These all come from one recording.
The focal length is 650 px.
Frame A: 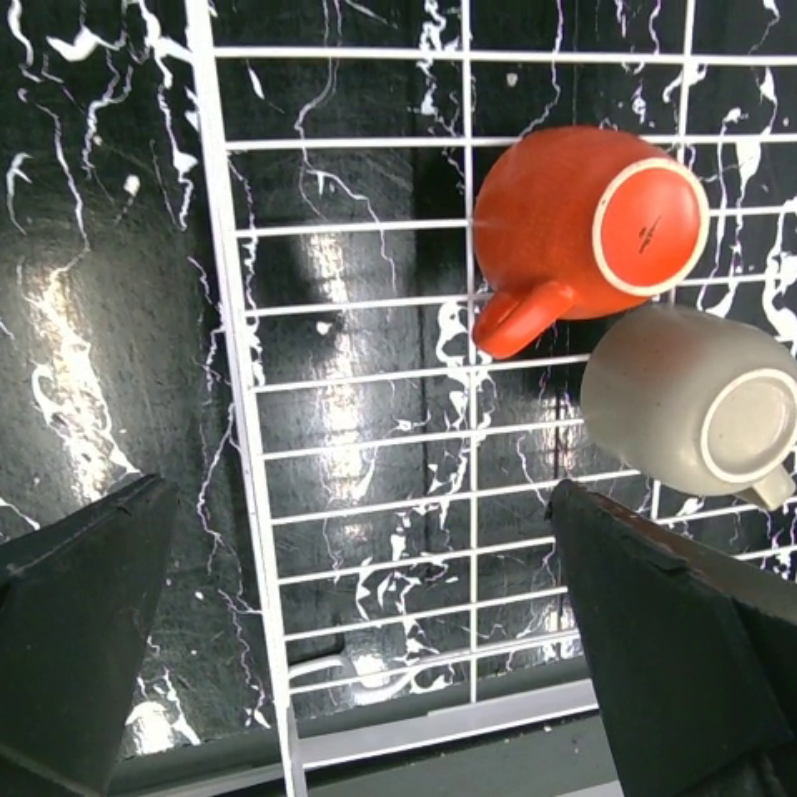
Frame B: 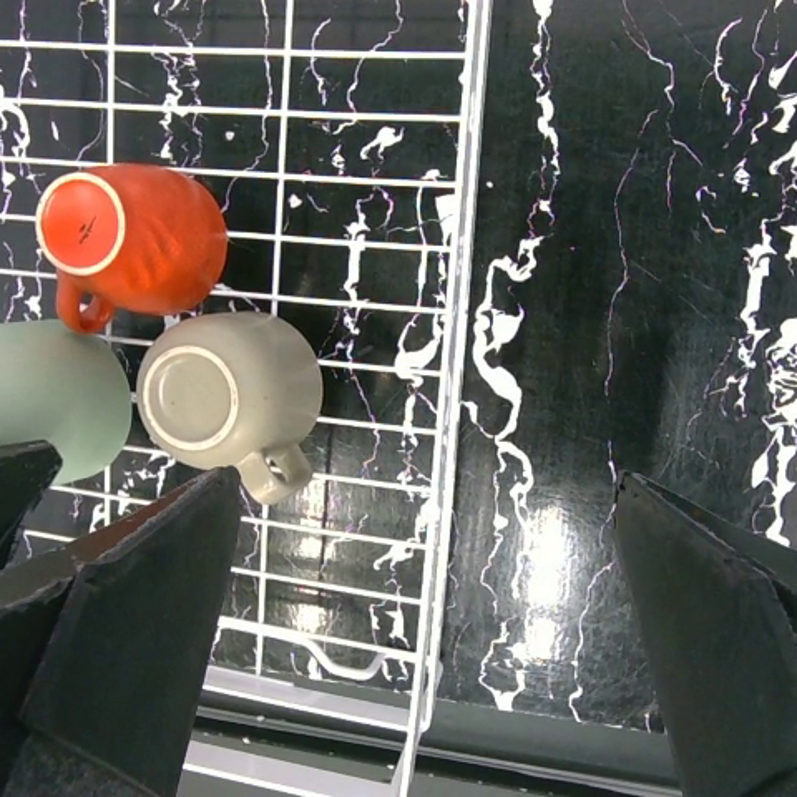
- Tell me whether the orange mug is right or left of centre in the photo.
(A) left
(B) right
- A
